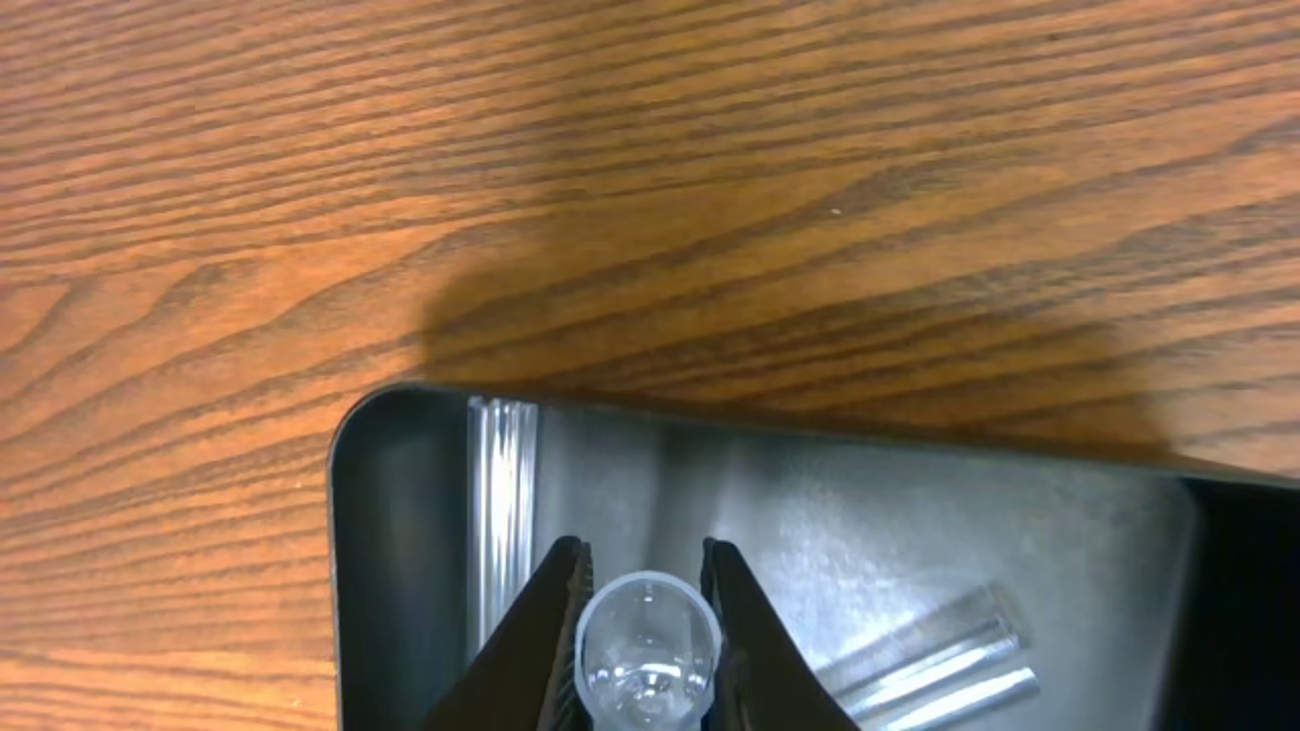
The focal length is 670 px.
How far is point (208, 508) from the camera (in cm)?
20.6
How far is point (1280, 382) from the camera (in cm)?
13.4
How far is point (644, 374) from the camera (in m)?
0.164
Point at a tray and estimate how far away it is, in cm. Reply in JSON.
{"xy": [397, 569], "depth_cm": 15.8}
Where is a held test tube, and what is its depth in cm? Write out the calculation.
Pixel: (648, 650)
Opposite edges: (575, 650), (720, 650)
Apparent size = 720 - 575 = 145 px
Actual size ~ 1.7 cm
Depth = focal length * actual size / apparent size = 670 * 1.7 / 145 = 7.9 cm
